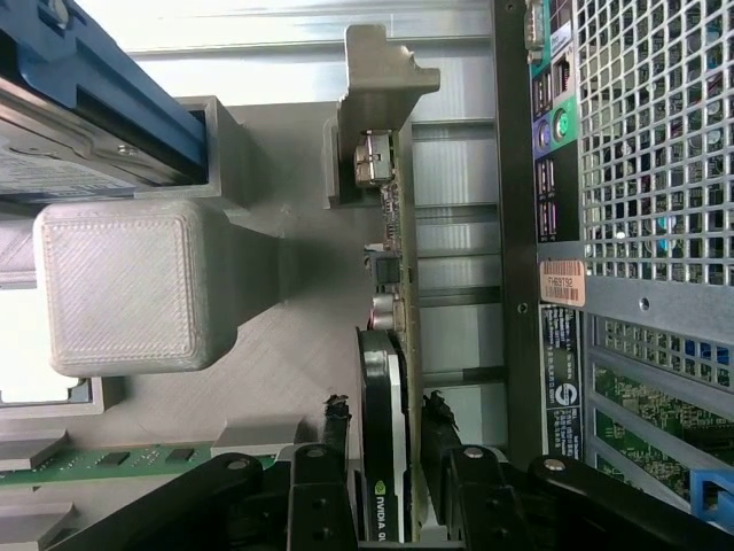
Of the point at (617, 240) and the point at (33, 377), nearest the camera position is the point at (617, 240).
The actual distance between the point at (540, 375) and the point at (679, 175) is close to 11.4 cm.
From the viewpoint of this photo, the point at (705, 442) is 20.6 cm away.
